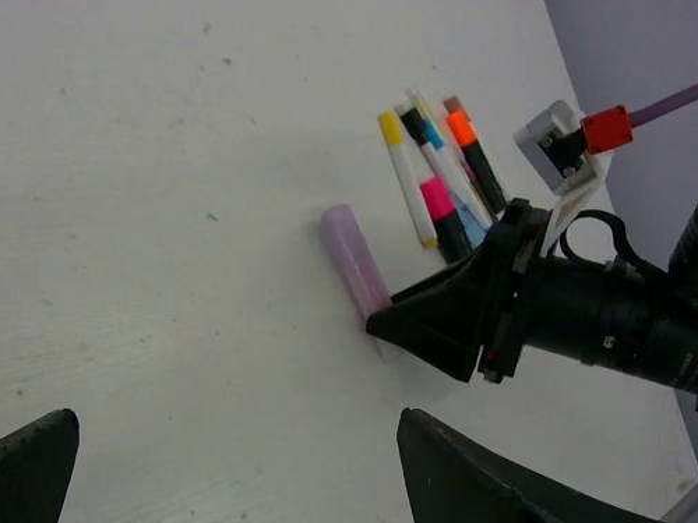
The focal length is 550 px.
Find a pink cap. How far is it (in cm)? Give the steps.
Position in the image: (440, 207)
Endpoints: (428, 180), (444, 217)
Apparent size = sqrt((444 - 428)^2 + (217 - 180)^2) = 40 px
True size: about 3.4 cm
Distance = focal length * true size / apparent size = 550 * 3.4 / 40 = 46.8 cm
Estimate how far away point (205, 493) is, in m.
0.312
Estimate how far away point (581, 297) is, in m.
0.295
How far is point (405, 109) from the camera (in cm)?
48.7
